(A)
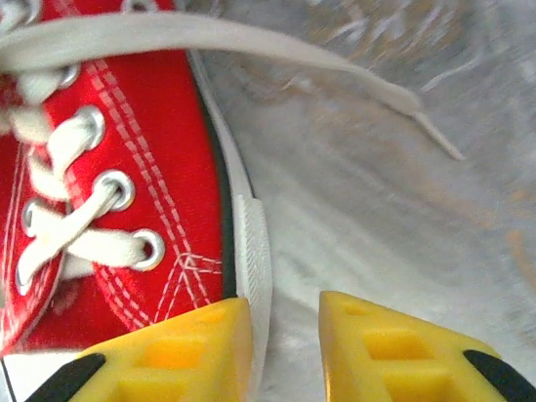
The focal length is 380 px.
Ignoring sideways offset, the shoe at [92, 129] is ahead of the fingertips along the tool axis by 1.6 cm.
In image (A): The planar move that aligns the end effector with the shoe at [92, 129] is 4.5 cm to the left and 4.2 cm up.
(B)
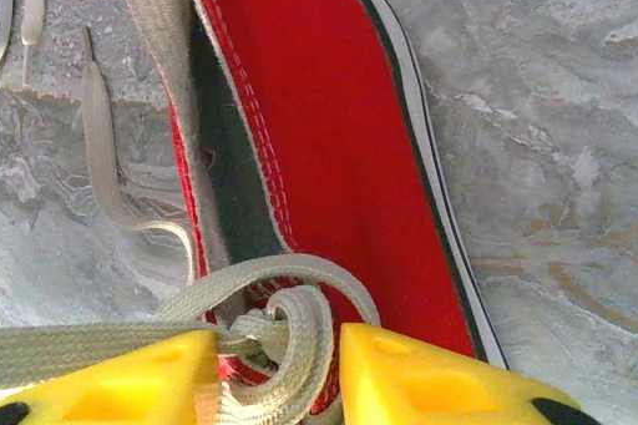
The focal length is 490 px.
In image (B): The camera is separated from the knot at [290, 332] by 9.5 cm.
